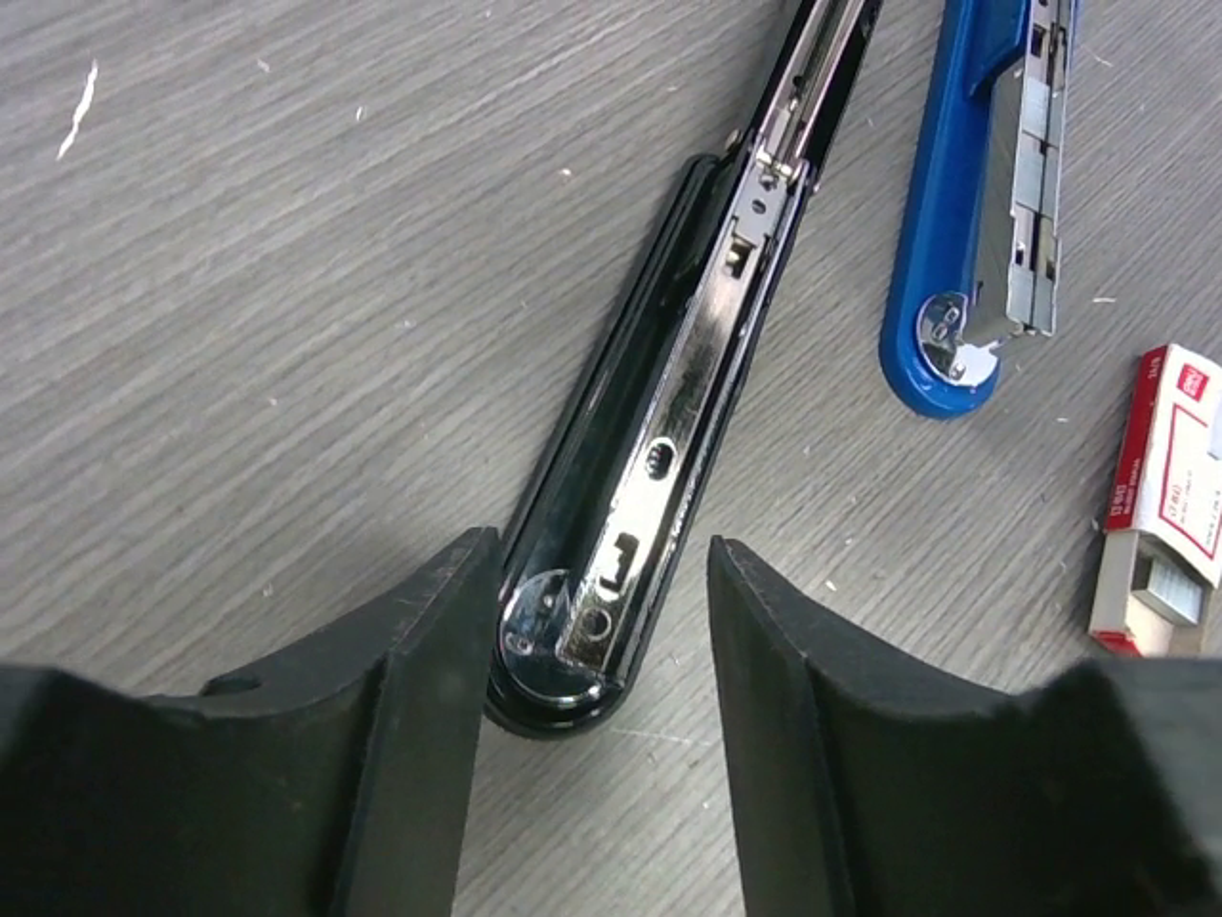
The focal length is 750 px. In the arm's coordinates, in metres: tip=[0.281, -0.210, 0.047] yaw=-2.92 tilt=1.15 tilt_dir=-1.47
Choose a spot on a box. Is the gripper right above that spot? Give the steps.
Box: at (1159, 568)
Spot straight below the gripper: (592, 550)
Error right in the image ≈ 0.179 m
Error up in the image ≈ 0.005 m (measured parallel to the ground, though from here the point appears below the landing spot)
Image right, in the arm's axes = (cos(yaw), sin(yaw)) = (cos(-2.92), sin(-2.92)) = (-0.976, -0.220)
Image up, in the arm's axes = (-sin(yaw), cos(yaw)) = (0.220, -0.976)
Move = error right · image right + error up · image up = 0.179 · (-0.976, -0.220) + 0.005 · (0.220, -0.976) = (-0.174, -0.044) m
Goal = tip + move = (0.281, -0.210) + (-0.174, -0.044) = (0.107, -0.254) m
Length of the move = √((-0.174)² + (-0.044)²) = 0.179 m
Lined up (within 0.02 m)? 0.179 ≥ 0.02, so no
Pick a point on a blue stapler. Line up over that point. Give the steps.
Blue stapler: at (974, 285)
Spot straight below the gripper: (592, 550)
Error right in the image ≈ 0.106 m
Error up in the image ≈ 0.076 m
Image right, in the arm's axes = (cos(yaw), sin(yaw)) = (cos(-2.92), sin(-2.92)) = (-0.976, -0.220)
Image up, in the arm's axes = (-sin(yaw), cos(yaw)) = (0.220, -0.976)
Move = error right · image right + error up · image up = 0.106 · (-0.976, -0.220) + 0.076 · (0.220, -0.976) = (-0.087, -0.097) m
Goal = tip + move = (0.281, -0.210) + (-0.087, -0.097) = (0.194, -0.307) m
Length of the move = √((-0.087)² + (-0.097)²) = 0.130 m
Lined up before moving (within 0.02 m)? 0.130 ≥ 0.02, so no
